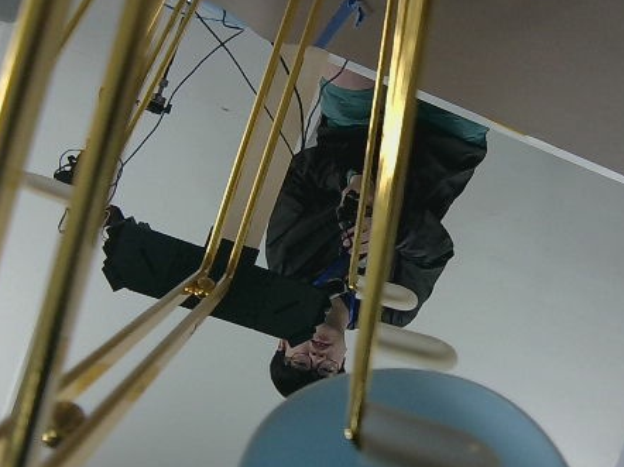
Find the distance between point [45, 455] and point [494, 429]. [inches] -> 4.9 inches
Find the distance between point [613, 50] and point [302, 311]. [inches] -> 39.4 inches
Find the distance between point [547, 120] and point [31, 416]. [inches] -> 21.6 inches
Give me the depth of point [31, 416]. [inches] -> 3.2 inches
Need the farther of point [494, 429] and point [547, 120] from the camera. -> point [547, 120]
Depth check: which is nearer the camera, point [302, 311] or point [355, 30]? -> point [355, 30]
